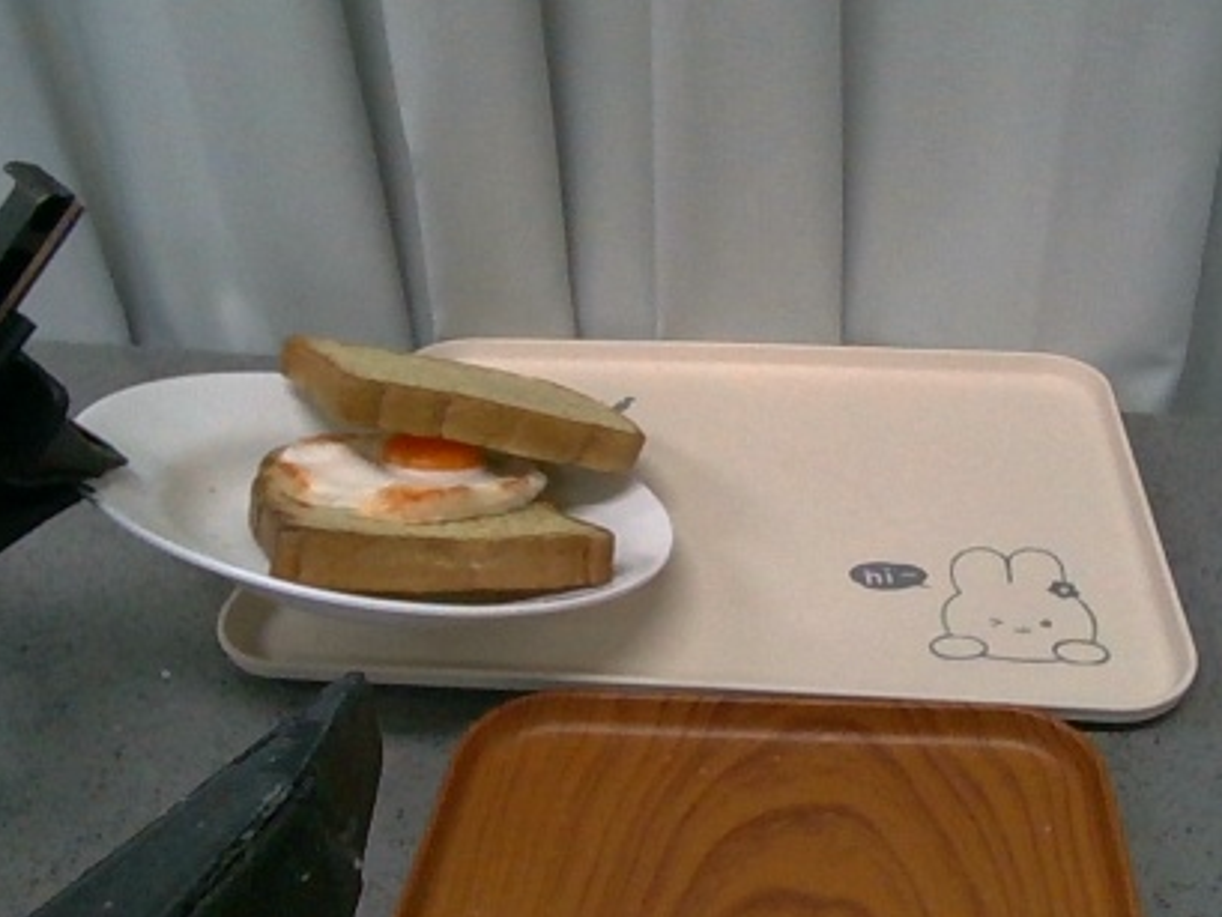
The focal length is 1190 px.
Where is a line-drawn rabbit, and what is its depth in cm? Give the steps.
Location: (1017, 607)
Edge pixels: (944, 601), (1087, 608)
Apparent size = sqrt((1087 - 944)^2 + (608 - 601)^2) = 143 px
Real size: about 5.8 cm
Distance = focal length * real size / apparent size = 1190 * 5.8 / 143 = 48.3 cm
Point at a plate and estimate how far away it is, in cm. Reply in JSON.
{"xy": [192, 434], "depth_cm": 46.5}
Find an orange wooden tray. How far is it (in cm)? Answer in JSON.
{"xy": [691, 912], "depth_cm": 36.5}
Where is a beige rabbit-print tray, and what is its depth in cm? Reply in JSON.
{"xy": [903, 524], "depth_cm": 53.4}
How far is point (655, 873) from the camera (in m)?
0.378
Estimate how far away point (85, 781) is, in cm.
41.7
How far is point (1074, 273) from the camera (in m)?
0.607
